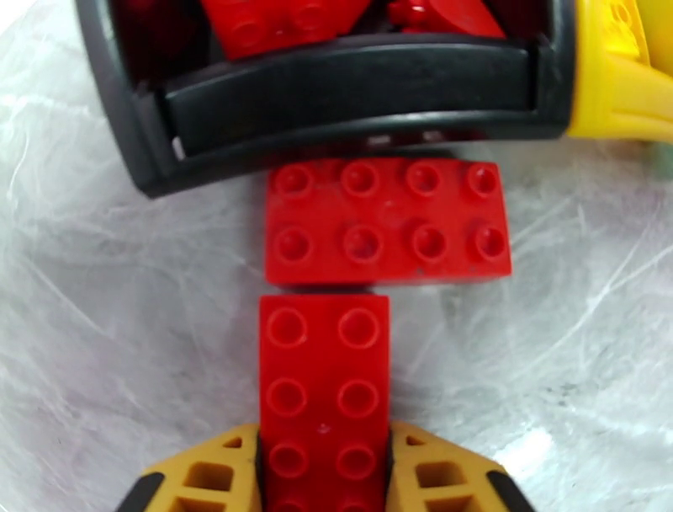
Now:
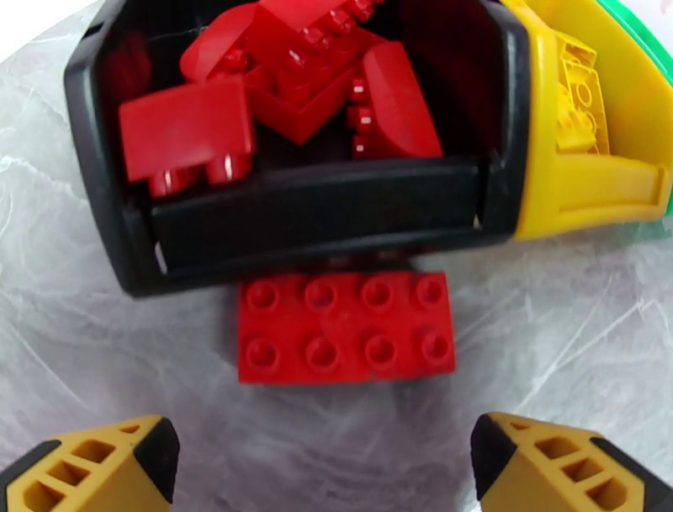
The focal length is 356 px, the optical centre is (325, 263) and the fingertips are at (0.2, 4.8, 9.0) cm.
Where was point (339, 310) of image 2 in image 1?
[381, 196]
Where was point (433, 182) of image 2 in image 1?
[480, 59]
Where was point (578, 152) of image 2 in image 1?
[625, 57]
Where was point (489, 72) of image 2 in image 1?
out of view
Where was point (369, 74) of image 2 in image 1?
out of view
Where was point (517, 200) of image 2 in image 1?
[569, 91]
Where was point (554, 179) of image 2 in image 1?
[605, 77]
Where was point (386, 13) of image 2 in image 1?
out of view
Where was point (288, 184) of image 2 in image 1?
[320, 54]
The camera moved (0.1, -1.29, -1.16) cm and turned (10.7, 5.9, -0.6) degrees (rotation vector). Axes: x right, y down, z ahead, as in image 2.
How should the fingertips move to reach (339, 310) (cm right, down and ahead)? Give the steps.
In image 1: (381, 196)
Lens distortion: small
Corrected for the turn = (381, 196) rotated by (-10.7, -5.9, 0.6) degrees = (344, 264)
Parallax in y = 264 - 310 = -46 px
Pixels from centre = 264 - 263 = 1 px
Depth = (focal length × move down - pixels from centre × move ahead) / parallax = (356 × (-1.29) - 1 × (-1.16)) / (-46) = (-459.24 - (-1.16)) / (-46) = -458.08 / (-46) = 10.0 cm
Right of the camera = (x - centre x) × depth / focal length = (339 - 325) × 10.0 / 356 = 0.4 cm
Down from the camera = (y - centre y) × depth / focal length = (310 - 263) × 10.0 / 356 = 1.3 cm
Offset = (right, down, depth) - fingertips = (0.4, 1.3, 10.0) - (0.2, 4.8, 9.0) = (0.2, -3.5, 1.0) cm
Between the fingers? no
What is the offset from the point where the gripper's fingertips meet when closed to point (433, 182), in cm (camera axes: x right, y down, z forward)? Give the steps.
In image 1: (480, 59)
Lens distortion: too large to triangulate
Depth ≈ 8.9 cm
Right of the camera ≈ 2.9 cm
Down from the camera ≈ -2.2 cm
Offset = (right, down, depth) - fingertips = (2.9, -2.2, 8.9) - (0.2, 4.8, 9.0) = (2.7, -7.0, -0.1) cm
Between the fingers? no
